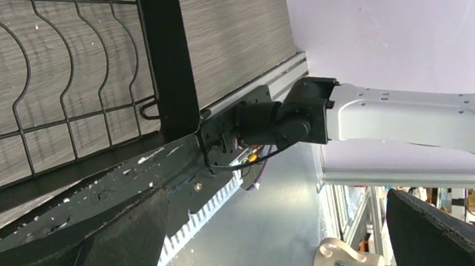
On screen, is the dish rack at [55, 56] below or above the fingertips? Above
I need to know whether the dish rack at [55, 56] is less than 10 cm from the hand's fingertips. No
